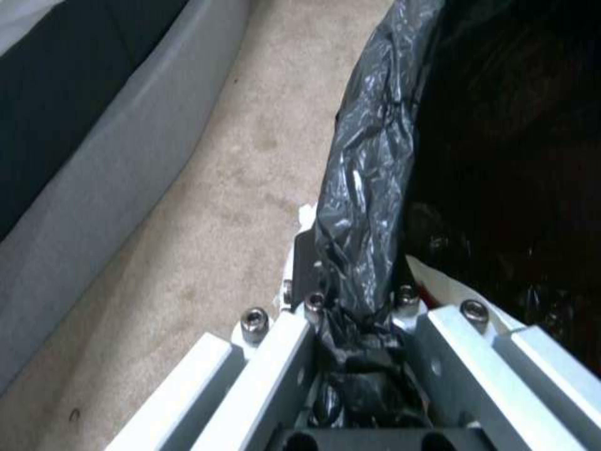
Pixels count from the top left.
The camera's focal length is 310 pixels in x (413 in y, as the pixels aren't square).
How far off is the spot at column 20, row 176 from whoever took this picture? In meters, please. 0.41
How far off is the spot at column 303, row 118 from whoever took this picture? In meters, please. 0.76
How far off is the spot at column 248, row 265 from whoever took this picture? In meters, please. 0.57
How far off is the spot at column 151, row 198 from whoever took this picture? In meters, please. 0.66
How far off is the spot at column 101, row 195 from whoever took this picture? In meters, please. 0.55
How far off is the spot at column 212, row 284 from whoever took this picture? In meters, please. 0.56
